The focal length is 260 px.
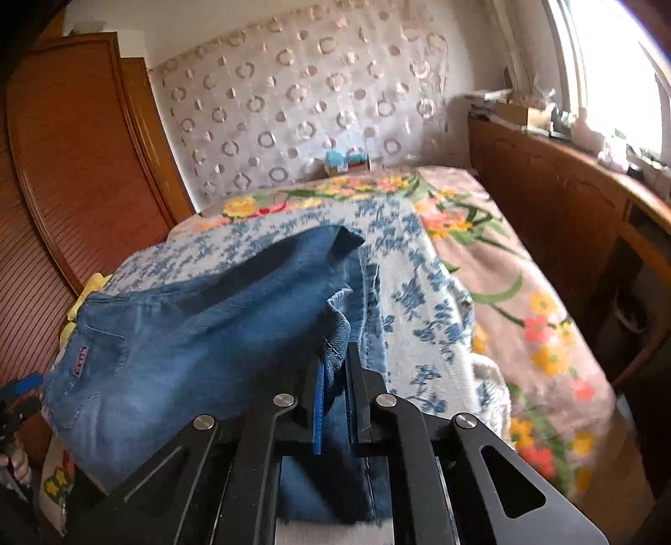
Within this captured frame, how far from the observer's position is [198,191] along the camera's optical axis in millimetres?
2031

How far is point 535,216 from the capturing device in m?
1.062

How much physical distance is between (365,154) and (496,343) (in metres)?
1.693

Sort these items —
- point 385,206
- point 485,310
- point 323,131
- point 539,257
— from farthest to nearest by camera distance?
point 323,131, point 539,257, point 485,310, point 385,206

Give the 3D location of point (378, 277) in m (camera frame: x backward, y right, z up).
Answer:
(-0.263, 0.045, 0.008)

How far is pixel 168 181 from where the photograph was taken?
1769 millimetres

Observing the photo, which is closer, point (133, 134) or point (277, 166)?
point (133, 134)

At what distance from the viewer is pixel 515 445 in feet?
1.021

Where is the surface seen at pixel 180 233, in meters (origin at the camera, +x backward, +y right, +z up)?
(-1.069, -0.711, 0.241)

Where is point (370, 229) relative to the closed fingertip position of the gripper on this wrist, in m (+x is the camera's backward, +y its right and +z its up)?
(-0.218, 0.048, 0.111)

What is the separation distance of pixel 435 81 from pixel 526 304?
1741 millimetres

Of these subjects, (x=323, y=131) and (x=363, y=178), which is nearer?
(x=363, y=178)

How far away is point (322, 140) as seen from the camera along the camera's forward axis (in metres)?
1.764

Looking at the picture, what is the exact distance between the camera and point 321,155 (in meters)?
1.843

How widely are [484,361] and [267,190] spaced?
4.387 feet

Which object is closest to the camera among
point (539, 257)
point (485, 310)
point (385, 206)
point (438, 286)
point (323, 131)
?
point (438, 286)

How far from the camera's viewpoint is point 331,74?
1.422 meters

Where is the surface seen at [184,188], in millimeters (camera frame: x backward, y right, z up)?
(-1981, -1337, 864)

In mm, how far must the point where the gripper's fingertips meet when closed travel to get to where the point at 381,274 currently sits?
154

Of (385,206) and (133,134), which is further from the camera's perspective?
(133,134)

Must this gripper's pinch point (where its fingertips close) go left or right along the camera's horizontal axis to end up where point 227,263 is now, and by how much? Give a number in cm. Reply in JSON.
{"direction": "left", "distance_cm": 15.3}

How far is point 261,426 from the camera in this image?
7.0 centimetres

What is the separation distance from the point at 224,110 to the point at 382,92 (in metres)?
1.183

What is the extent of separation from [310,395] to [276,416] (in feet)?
0.055

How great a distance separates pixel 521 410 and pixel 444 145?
190.3 cm

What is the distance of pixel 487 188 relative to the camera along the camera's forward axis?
5.029ft

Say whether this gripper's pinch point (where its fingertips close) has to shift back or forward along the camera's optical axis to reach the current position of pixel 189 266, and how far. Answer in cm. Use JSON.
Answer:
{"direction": "forward", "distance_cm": 25.5}
